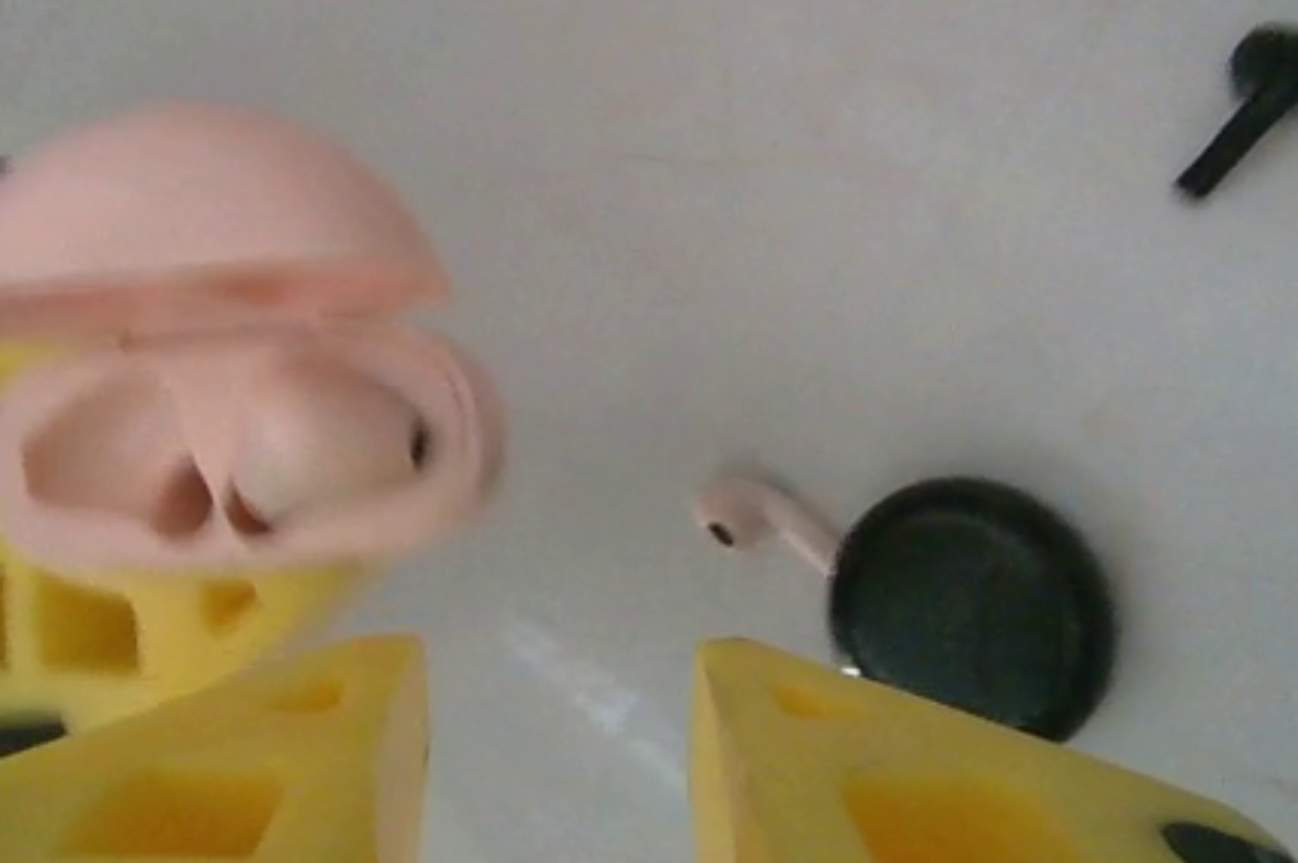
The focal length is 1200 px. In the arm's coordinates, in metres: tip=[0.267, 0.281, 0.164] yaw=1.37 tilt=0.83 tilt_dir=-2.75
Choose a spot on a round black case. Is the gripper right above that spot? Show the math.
Round black case: at (971, 603)
Where the gripper would land: (952, 588)
Error right in the image ≈ 0.002 m
Error up in the image ≈ -0.002 m
Image right, in the arm's axes = (cos(yaw), sin(yaw)) = (cos(1.37), sin(1.37)) = (0.199, 0.980)
Image up, in the arm's axes = (-sin(yaw), cos(yaw)) = (-0.980, 0.199)
Move = error right · image right + error up · image up = 0.002 · (0.199, 0.980) + (-0.002) · (-0.980, 0.199) = (0.002, 0.002) m
Target = tip + move = (0.267, 0.281) + (0.002, 0.002) = (0.269, 0.283) m
Length of the move = √(0.002² + 0.002²) = 0.003 m
Lined up (within 0.02 m)? 0.003 < 0.02, so yes
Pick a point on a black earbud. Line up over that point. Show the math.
Black earbud: at (1256, 107)
Where the gripper would land: (952, 588)
Error right in the image ≈ 0.052 m
Error up in the image ≈ 0.080 m
Image right, in the arm's axes = (cos(yaw), sin(yaw)) = (cos(1.37), sin(1.37)) = (0.199, 0.980)
Image up, in the arm's axes = (-sin(yaw), cos(yaw)) = (-0.980, 0.199)
Move = error right · image right + error up · image up = 0.052 · (0.199, 0.980) + 0.080 · (-0.980, 0.199) = (-0.068, 0.067) m
Target = tip + move = (0.267, 0.281) + (-0.068, 0.067) = (0.199, 0.348) m
Length of the move = √((-0.068)² + 0.067²) = 0.095 m
Lined up to begin with (within 0.02 m)? 0.095 ≥ 0.02, so no
